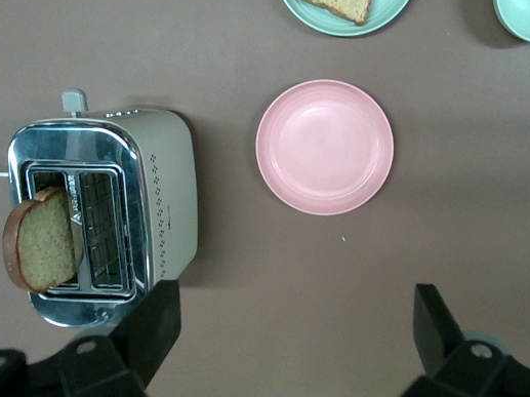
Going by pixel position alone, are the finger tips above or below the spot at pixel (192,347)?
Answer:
above
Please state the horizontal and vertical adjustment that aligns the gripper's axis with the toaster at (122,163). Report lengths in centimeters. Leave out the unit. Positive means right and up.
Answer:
(-20.8, 3.0)
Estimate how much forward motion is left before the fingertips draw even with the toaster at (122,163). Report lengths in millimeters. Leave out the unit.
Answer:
269
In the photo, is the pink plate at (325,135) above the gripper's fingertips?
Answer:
yes
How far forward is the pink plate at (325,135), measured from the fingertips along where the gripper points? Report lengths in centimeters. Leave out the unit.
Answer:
43.2
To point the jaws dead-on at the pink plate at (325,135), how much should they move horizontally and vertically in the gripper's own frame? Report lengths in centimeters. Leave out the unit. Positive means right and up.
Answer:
(1.3, 5.3)
